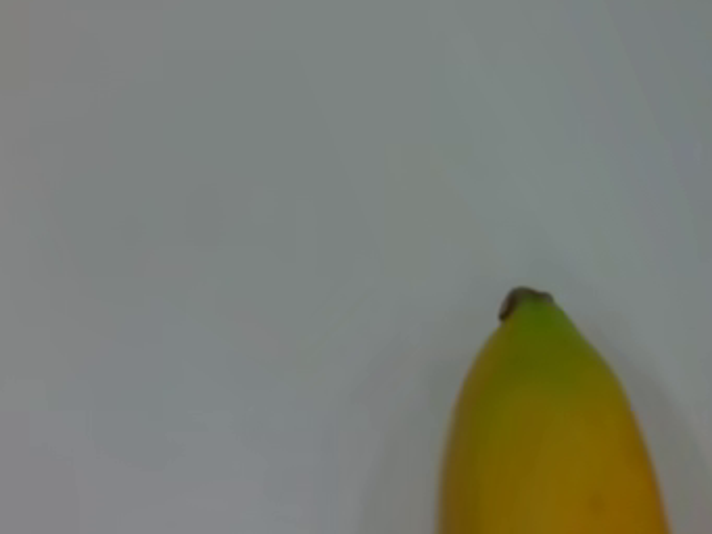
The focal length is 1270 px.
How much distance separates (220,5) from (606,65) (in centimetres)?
8.6

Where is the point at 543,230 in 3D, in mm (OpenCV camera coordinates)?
(37, -7, 255)

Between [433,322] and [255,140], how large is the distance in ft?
0.185

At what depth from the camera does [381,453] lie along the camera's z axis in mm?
235

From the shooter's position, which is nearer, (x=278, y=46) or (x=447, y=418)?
(x=447, y=418)

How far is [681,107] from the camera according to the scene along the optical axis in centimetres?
26.7

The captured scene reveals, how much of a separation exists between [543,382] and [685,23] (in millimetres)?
111

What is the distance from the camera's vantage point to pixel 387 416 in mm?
238

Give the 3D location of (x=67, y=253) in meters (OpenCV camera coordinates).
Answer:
(-0.059, -0.003, 0.258)

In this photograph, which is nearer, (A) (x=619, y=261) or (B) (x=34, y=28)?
(A) (x=619, y=261)

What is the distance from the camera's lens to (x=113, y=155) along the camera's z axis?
0.268 meters

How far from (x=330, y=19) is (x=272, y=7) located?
0.045ft

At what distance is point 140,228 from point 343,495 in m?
0.071

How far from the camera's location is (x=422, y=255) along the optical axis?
25.4 cm

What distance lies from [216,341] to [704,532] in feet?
0.312

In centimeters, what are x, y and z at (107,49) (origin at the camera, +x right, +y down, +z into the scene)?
(-5.6, -4.9, 28.2)

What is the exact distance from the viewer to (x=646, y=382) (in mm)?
239

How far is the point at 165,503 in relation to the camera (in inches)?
9.15

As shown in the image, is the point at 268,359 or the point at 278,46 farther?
the point at 278,46

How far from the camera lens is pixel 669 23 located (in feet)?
0.907

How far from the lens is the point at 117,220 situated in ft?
0.855
